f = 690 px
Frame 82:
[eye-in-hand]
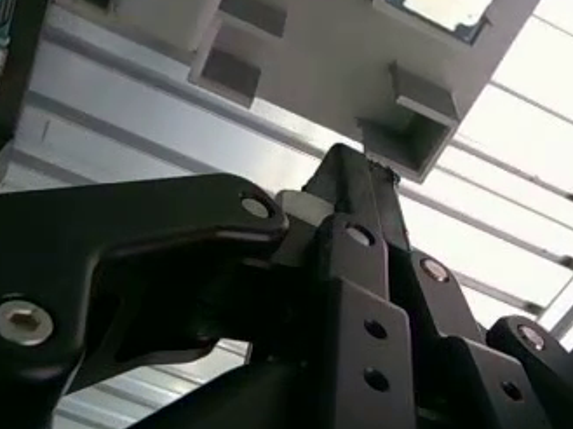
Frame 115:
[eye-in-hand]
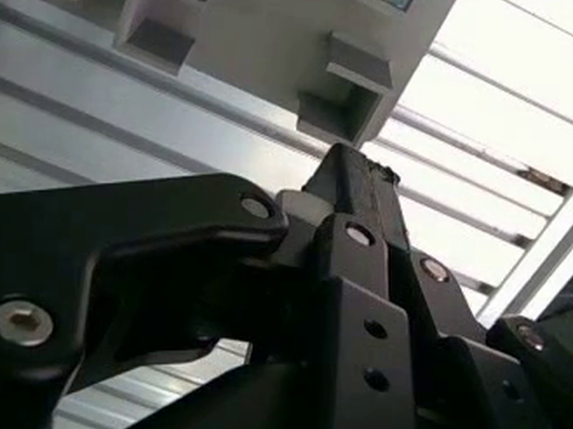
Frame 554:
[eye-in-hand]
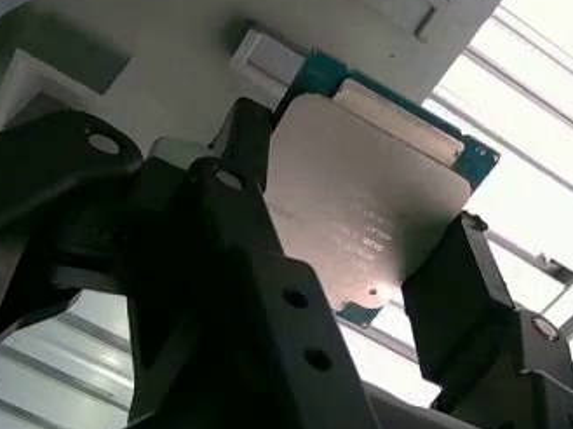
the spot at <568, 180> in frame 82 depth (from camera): 38.7 centimetres
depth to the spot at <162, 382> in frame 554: 9.4 centimetres
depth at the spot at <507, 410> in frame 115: 8.7 centimetres
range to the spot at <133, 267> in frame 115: 9.2 centimetres
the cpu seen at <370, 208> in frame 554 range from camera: 14.2 centimetres
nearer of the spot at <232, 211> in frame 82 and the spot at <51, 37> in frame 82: the spot at <232, 211> in frame 82
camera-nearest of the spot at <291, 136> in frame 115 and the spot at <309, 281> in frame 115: the spot at <309, 281> in frame 115
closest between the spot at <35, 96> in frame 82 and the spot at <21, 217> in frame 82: the spot at <21, 217> in frame 82
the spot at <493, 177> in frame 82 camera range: 38.8 centimetres
